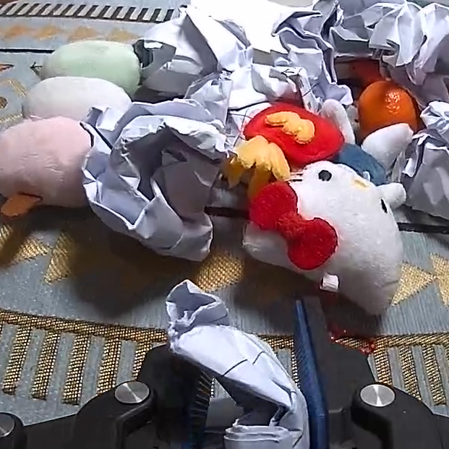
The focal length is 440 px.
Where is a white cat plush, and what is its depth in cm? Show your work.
Position in the image: (327, 225)
Endpoints: (250, 203), (402, 254)
Apparent size = sqrt((402 - 250)**2 + (254 - 203)**2) = 160 px
Physical size ~ 5.6 cm
Depth = focal length * physical size / apparent size = 440 * 5.6 / 160 = 15.4 cm
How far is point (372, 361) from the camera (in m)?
0.15
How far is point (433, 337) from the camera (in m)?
0.16
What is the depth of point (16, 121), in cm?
20.9
